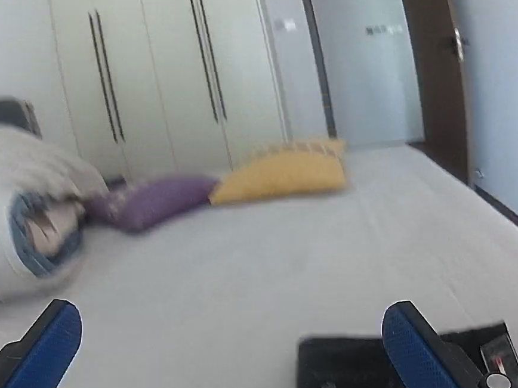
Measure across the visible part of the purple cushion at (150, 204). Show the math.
Real size ≈ 51.4 cm
Opposite edges: (93, 218), (212, 189)
Apparent size = √((212 − 93)² + (218 − 189)²) = 122 px
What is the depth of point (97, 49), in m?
2.728
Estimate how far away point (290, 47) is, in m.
3.124
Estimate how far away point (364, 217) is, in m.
1.129
